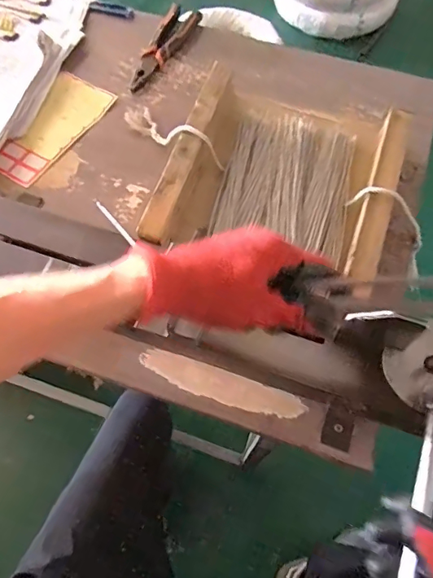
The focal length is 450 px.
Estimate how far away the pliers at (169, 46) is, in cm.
72.0
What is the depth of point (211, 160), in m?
0.549
